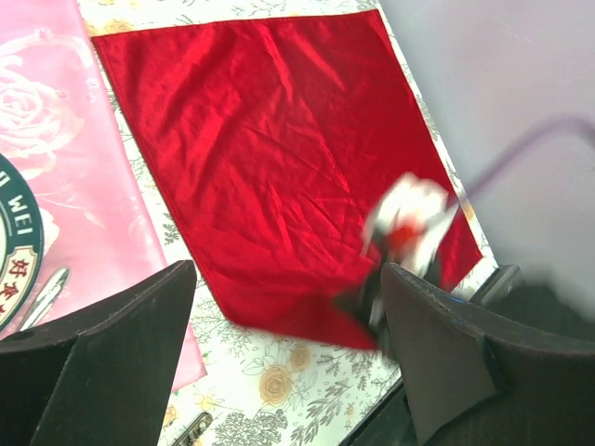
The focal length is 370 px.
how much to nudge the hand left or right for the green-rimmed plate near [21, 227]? 216 millimetres left.
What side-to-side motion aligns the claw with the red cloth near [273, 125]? 22 millimetres left.
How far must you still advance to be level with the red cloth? 315 millimetres.
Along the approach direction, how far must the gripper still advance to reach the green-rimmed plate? 102 millimetres.
